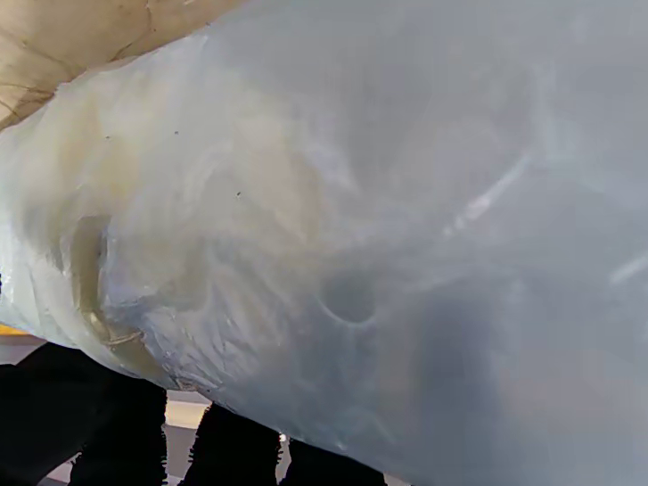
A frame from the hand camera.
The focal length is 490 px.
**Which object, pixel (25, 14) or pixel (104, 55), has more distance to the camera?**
pixel (104, 55)

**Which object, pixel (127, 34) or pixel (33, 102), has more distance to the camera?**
pixel (33, 102)

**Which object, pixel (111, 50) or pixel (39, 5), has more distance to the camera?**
pixel (111, 50)

